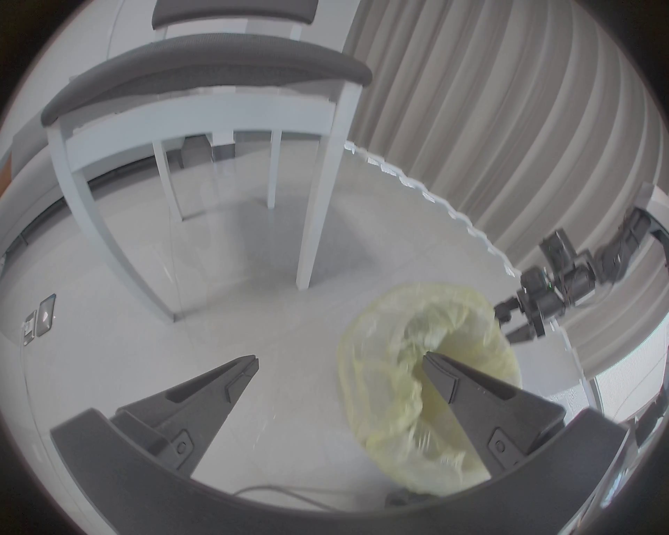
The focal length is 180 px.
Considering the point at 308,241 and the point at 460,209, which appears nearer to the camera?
the point at 308,241

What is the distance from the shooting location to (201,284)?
0.393m

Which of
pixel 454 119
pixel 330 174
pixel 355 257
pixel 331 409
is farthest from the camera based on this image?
pixel 454 119

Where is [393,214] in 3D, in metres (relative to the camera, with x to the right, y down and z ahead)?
(0.291, -0.267, 0.851)

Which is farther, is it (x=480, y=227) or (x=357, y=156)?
(x=357, y=156)

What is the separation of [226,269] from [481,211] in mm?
1437

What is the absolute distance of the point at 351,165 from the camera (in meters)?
1.193

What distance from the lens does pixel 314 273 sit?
1.652 ft

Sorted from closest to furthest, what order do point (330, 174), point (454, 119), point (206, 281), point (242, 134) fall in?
point (330, 174)
point (206, 281)
point (454, 119)
point (242, 134)

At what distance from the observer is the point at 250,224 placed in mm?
566

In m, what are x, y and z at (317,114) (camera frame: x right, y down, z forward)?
(-0.020, -0.178, 0.169)

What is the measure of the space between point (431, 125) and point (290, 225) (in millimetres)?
1247

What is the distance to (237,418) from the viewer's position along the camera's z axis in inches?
9.71

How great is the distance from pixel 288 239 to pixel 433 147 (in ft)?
4.196

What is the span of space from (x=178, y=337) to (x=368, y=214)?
797 millimetres

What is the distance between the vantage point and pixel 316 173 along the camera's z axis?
25.7 centimetres

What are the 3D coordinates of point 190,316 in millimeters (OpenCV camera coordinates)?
(-329, 111, 337)

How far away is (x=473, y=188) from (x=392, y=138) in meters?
0.766

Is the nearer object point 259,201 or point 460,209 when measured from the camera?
point 259,201

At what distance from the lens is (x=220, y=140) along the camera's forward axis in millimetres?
768

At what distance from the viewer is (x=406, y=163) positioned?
1289 millimetres

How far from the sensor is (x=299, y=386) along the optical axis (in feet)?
1.038

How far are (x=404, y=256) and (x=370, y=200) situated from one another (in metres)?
0.389
